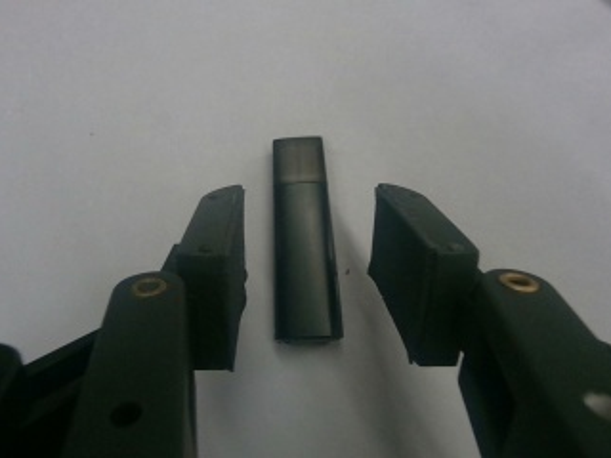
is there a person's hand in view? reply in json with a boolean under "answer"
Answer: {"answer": false}
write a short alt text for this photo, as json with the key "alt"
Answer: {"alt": "a small dark stick-shaped object on a pale surface between two black gripper fingers"}
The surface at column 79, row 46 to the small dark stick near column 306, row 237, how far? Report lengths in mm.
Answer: around 114 millimeters
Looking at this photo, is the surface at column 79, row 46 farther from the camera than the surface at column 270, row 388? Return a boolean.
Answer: true
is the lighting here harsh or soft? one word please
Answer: soft
